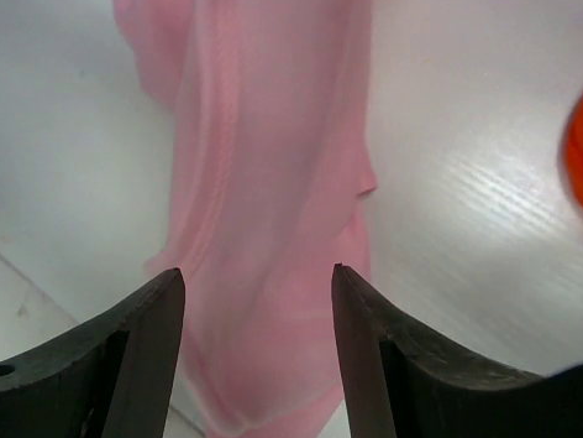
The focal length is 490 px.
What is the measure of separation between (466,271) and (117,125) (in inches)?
9.22

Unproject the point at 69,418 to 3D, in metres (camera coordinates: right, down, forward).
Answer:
(-0.030, 0.027, 0.065)

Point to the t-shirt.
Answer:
(272, 137)

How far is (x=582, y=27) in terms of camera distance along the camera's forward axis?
0.283 m

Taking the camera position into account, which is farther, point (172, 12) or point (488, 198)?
point (172, 12)

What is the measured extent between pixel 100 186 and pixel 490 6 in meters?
0.266

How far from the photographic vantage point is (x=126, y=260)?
0.304m

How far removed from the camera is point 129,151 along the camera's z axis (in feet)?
1.029

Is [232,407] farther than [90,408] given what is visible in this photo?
Yes

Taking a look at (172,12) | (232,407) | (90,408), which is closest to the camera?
(90,408)

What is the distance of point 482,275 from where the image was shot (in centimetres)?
27.4

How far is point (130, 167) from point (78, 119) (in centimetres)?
5.2

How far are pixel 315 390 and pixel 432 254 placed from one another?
0.100 meters

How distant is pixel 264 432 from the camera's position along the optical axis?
0.267 m

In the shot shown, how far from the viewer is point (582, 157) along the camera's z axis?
265 mm

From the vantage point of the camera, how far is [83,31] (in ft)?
1.081

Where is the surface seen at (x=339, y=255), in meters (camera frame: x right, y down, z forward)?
(0.027, 0.021, 0.280)

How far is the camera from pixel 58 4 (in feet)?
1.100
